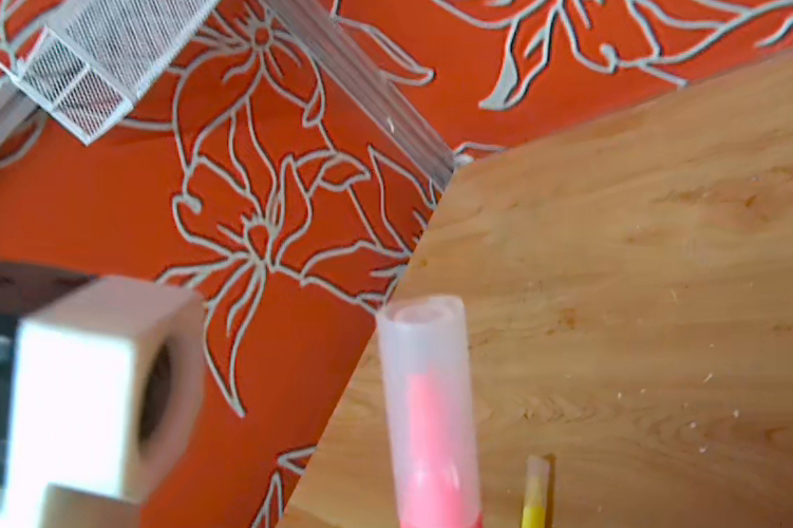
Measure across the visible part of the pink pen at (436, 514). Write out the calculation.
Real size ≈ 1.4 cm
Edges: (401, 518), (480, 510)
Apparent size = √((480 - 401)² + (518 - 510)²) = 79 px
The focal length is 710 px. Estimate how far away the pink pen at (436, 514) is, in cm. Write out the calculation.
Distance = focal length × real size / apparent size = 710 × 1.4 / 79 = 12.6 cm
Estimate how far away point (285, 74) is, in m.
0.856
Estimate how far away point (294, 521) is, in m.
0.697
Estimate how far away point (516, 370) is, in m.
0.595
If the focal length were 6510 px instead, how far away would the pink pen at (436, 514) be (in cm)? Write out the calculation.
Distance = focal length × real size / apparent size = 6510 × 1.4 / 79 = 115.4 cm
